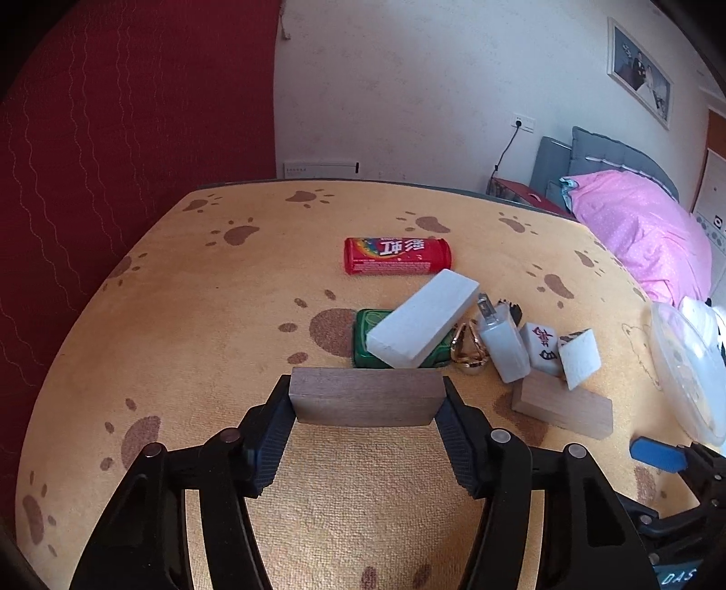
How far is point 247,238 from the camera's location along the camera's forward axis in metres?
0.273

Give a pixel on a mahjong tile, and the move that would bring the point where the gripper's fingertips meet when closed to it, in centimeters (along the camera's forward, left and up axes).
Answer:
(542, 347), offset (4.0, -12.9, 0.7)

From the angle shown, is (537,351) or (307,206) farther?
(307,206)

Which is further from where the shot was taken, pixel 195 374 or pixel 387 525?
pixel 195 374

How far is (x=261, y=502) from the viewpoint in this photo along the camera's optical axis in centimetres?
10.9

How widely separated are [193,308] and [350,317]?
0.423 feet

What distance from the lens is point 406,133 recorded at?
126.5cm

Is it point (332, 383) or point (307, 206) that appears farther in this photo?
point (307, 206)

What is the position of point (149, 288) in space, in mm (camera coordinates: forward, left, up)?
(210, 204, 19)

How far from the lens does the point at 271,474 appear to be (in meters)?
0.072

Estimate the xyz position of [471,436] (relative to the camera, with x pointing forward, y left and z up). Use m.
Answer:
(0.074, -0.033, -0.039)

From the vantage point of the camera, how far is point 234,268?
236mm

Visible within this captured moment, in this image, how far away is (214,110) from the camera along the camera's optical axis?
0.483 metres

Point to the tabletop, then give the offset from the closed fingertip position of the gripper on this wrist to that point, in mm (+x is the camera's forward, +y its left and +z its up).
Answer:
(182, 345), offset (41, 131, 8)

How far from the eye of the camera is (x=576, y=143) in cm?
104.9

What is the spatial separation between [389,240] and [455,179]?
147.9 cm

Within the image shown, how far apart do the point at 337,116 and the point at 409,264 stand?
135.9cm

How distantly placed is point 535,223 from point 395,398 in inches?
16.86

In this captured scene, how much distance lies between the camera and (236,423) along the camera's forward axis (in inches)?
5.44

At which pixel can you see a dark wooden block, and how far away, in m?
[365,396], 0.099 m
